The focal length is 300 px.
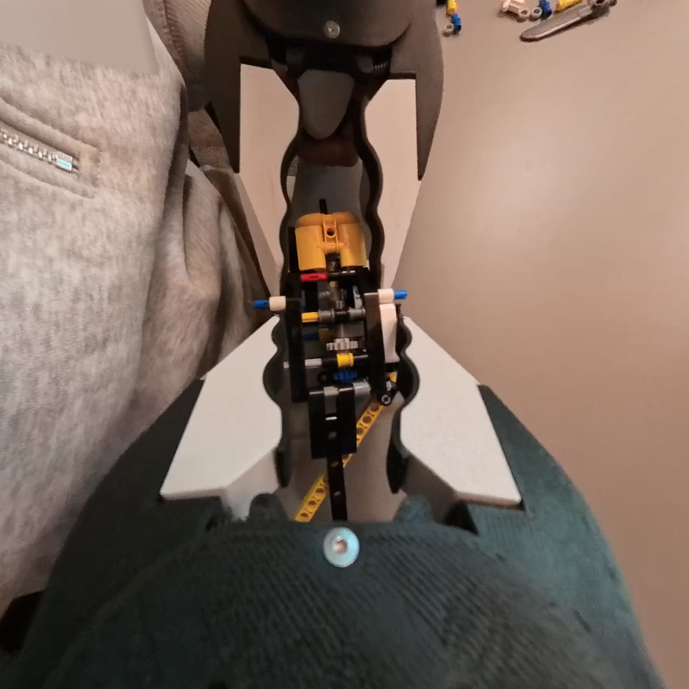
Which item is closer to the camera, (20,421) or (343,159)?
(20,421)

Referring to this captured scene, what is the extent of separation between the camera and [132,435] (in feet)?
0.555

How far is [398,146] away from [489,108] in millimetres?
146

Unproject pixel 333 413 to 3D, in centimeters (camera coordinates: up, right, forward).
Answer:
(-3.6, -0.6, 15.4)

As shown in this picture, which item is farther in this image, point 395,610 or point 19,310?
point 19,310

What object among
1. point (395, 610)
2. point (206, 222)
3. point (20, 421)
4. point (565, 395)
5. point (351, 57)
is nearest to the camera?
point (395, 610)

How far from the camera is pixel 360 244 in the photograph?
0.547 feet

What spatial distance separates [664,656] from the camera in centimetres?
15.6

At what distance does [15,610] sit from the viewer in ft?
0.647

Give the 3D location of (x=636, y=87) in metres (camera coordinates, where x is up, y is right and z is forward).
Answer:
(0.180, 0.205, 0.208)

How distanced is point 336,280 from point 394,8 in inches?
4.46

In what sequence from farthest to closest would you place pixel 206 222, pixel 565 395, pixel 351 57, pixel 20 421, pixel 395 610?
pixel 206 222 > pixel 565 395 > pixel 351 57 > pixel 20 421 > pixel 395 610

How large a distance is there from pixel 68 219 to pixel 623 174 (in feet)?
1.052

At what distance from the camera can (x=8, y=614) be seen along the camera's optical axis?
199mm

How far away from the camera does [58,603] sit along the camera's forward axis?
0.046 metres

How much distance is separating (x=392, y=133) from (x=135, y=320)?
6.11 inches

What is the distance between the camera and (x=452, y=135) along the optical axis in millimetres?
225

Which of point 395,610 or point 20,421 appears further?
point 20,421

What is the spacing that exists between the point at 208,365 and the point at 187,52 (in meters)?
0.210

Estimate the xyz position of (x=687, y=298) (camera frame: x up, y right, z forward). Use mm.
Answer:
(28, 210, 182)

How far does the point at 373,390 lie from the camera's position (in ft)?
0.506

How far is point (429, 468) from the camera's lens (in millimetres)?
67

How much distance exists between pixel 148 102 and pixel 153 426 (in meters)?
0.169
